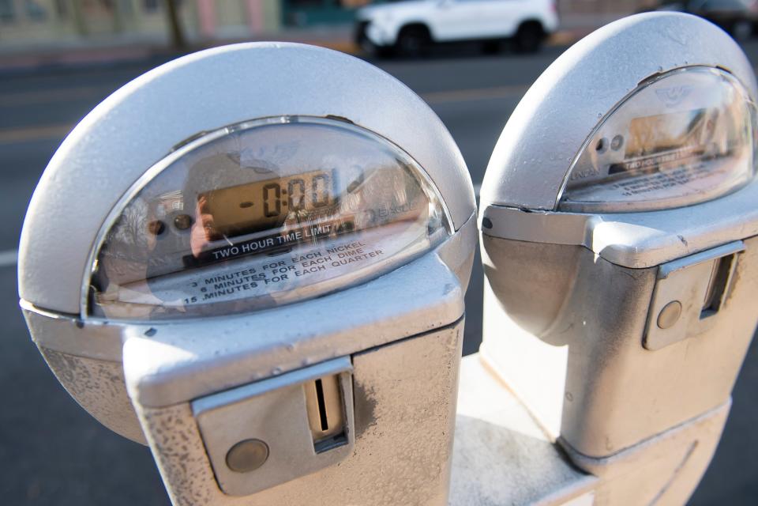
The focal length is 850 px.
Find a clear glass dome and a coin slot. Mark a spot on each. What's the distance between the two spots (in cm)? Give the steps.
Clear glass dome: pixel (263, 220), depth ≈ 34.4 cm
Coin slot: pixel (325, 413), depth ≈ 33.0 cm
Gap across the image ≈ 8.0 cm
Depth gap = 34.4 − 33.0 = 1.4 cm
Straight-line distance = √(gap across the image² + depth gap²) = √(8.0² + 1.4²) = 8.1 cm
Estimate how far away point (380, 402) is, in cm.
33.2
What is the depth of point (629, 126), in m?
0.408
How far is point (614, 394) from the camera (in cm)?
42.1
